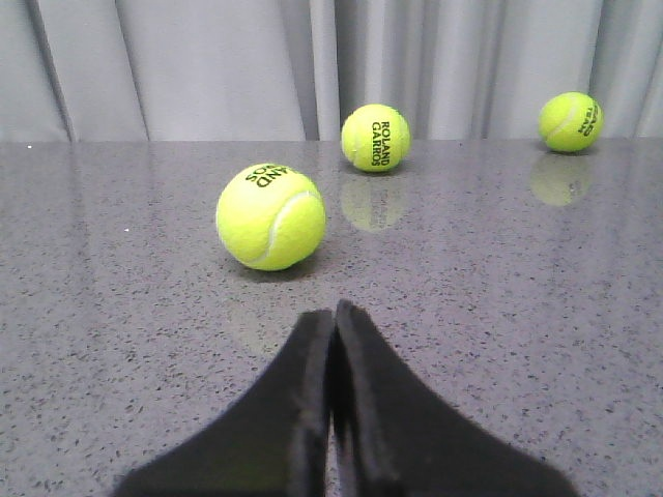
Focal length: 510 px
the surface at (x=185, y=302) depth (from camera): 29.0 cm.
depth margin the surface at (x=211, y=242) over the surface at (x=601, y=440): 16.5 cm.
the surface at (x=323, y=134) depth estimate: 64.2 cm.
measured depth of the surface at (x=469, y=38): 59.4 cm.
